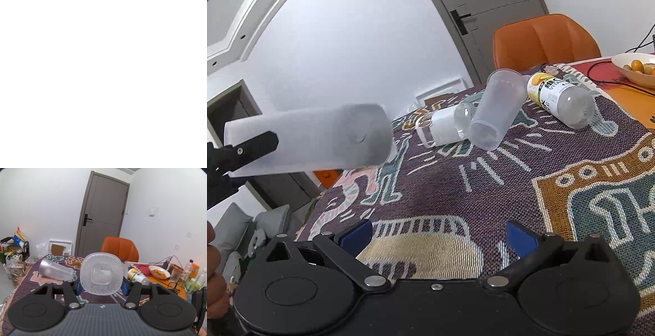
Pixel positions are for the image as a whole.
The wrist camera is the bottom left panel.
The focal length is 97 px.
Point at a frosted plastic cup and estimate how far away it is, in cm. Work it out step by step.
Pixel: (101, 273)
Edge pixels: (80, 272), (123, 275)
Size in pixels = sqrt((123 - 80)^2 + (275 - 272)^2) = 43 px
True size ≈ 5.3 cm
Distance = focal length * true size / size in pixels = 97 * 5.3 / 43 = 12.0 cm
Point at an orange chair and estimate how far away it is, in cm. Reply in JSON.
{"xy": [120, 249], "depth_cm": 103.9}
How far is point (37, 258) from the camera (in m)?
1.44
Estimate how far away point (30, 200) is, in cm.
118.0
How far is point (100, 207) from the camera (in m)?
1.65
